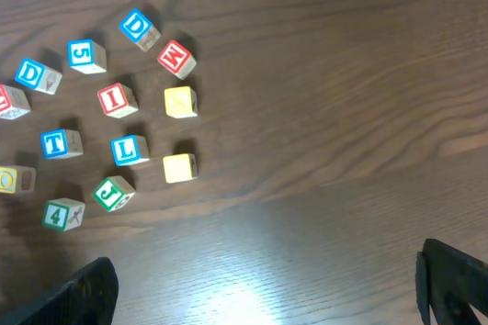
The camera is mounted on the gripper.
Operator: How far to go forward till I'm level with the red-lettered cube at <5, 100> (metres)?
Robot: Roughly 0.279m.
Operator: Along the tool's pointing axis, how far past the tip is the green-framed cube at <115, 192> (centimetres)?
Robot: Roughly 23.2cm.
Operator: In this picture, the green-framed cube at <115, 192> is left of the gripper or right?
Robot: Left.
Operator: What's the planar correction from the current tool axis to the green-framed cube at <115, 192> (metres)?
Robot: Left by 0.170m, then down by 0.105m.
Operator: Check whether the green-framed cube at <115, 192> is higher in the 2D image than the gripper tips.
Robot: Yes.
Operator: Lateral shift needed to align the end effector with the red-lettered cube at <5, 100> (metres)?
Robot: Left by 0.305m.
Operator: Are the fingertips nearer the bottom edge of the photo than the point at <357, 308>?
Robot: No.
